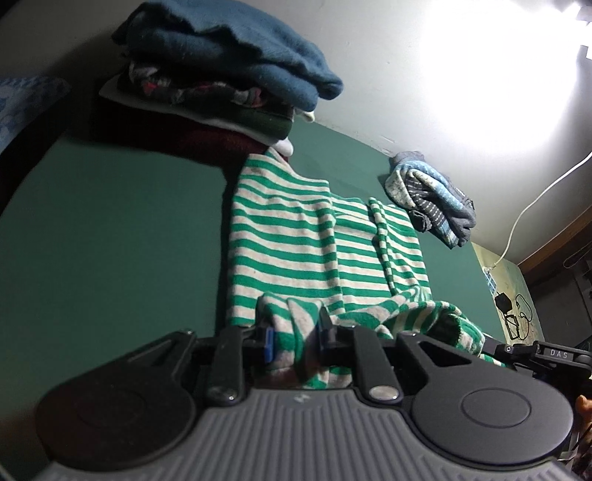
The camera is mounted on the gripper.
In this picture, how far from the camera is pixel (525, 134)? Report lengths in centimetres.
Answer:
I'd estimate 53.3 centimetres.
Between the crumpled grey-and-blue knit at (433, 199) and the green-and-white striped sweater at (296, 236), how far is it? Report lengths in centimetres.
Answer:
31.8 centimetres or so.
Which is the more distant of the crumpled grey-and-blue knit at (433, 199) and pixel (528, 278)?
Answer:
That's pixel (528, 278).
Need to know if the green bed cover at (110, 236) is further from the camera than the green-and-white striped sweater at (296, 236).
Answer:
No.
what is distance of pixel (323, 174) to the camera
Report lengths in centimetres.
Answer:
I'd say 40.8 centimetres.
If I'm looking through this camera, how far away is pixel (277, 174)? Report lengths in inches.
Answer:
Close to 12.6 inches.
